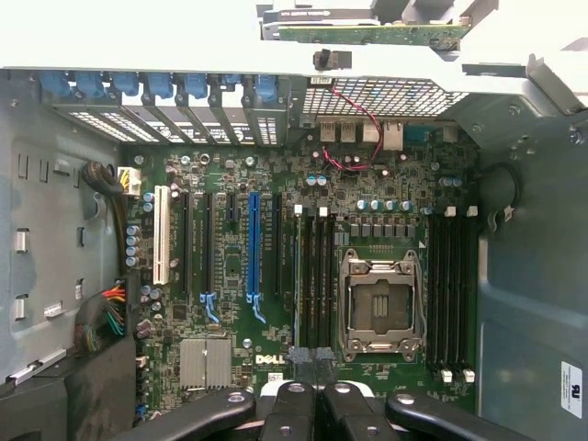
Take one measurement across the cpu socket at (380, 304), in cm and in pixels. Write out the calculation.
Actual size ≈ 8.5 cm
Edge pixels: (380, 260), (380, 352)
Size in the image = 352 − 260 = 92 px
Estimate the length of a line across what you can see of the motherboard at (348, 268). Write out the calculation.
Actual size ≈ 30.9 cm
Edge pixels: (140, 272), (474, 267)
Size in the image = √((474 − 140)² + (272 − 267)²) = 334 px
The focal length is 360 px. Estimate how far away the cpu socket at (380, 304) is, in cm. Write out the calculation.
Distance = focal length × actual size ÷ size in the image = 360 × 8.5 ÷ 92 = 33.3 cm
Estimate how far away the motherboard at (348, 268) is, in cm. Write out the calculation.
Distance = focal length × actual size ÷ size in the image = 360 × 30.9 ÷ 334 = 33.3 cm
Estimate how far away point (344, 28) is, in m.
0.28
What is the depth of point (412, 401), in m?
0.09
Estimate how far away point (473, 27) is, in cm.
27.2
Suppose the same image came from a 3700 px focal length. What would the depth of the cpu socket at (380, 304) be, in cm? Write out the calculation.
Distance = focal length × actual size ÷ size in the image = 3700 × 8.5 ÷ 92 = 341.8 cm
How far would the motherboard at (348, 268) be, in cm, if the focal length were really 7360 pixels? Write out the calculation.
Distance = focal length × actual size ÷ size in the image = 7360 × 30.9 ÷ 334 = 680.9 cm
